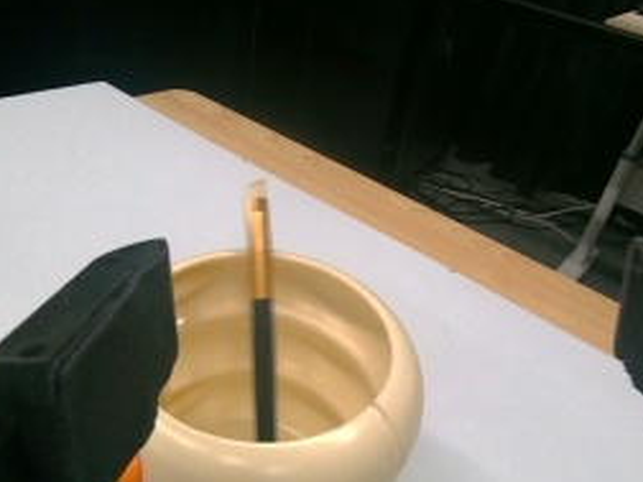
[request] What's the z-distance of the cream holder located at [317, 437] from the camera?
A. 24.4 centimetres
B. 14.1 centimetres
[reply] B
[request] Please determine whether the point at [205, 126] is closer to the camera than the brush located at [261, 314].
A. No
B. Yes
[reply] A
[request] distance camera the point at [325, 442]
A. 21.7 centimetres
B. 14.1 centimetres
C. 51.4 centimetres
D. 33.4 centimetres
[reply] B
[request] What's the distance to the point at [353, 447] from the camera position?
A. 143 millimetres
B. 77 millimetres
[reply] A
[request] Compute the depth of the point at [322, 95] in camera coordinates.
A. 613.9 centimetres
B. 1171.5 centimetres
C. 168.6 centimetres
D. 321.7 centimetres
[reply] C
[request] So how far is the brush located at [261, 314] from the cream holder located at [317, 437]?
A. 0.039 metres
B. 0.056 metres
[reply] B
